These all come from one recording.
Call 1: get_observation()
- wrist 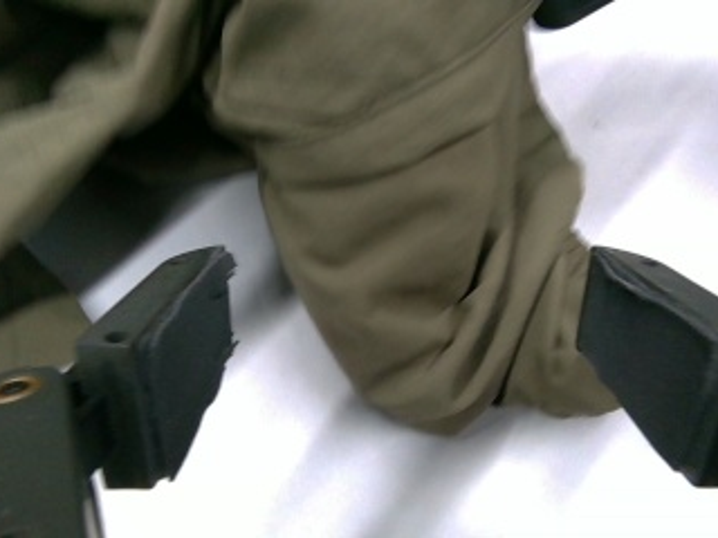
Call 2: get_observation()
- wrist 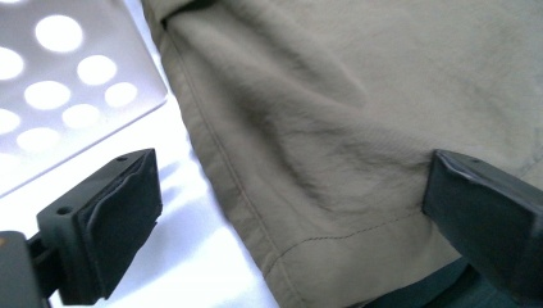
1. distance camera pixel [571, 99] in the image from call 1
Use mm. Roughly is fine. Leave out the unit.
217
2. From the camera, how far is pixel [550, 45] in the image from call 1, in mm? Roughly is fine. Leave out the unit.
241
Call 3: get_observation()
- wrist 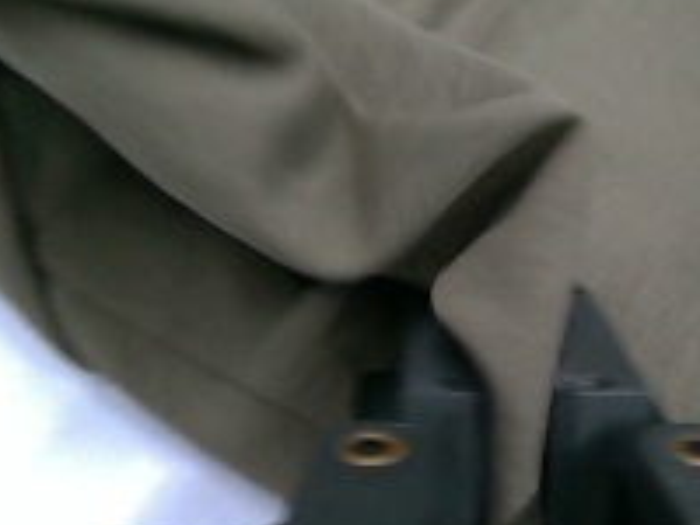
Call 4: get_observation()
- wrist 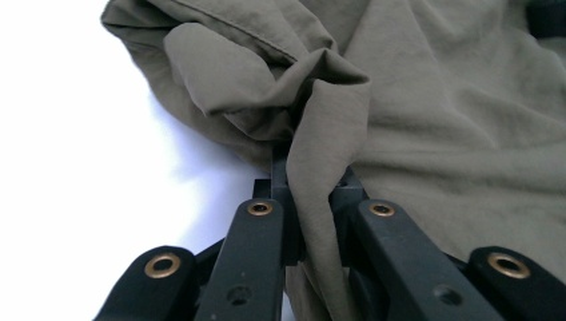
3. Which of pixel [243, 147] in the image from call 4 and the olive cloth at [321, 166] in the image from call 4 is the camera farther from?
pixel [243, 147] in the image from call 4
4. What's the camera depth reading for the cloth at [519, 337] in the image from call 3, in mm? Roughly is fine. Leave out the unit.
87
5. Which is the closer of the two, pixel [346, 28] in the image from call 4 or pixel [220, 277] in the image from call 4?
pixel [220, 277] in the image from call 4
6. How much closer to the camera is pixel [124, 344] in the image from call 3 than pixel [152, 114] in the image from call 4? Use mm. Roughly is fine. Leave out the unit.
44
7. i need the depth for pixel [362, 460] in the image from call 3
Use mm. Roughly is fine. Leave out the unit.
70
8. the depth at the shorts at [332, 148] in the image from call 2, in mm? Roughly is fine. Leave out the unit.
94
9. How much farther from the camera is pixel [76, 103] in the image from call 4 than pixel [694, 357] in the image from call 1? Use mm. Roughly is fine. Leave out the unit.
81
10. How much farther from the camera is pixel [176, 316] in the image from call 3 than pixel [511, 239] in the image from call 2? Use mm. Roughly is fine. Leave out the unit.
50
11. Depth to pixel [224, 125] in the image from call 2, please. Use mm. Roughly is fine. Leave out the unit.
97
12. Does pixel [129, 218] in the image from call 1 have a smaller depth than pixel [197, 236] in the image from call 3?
no
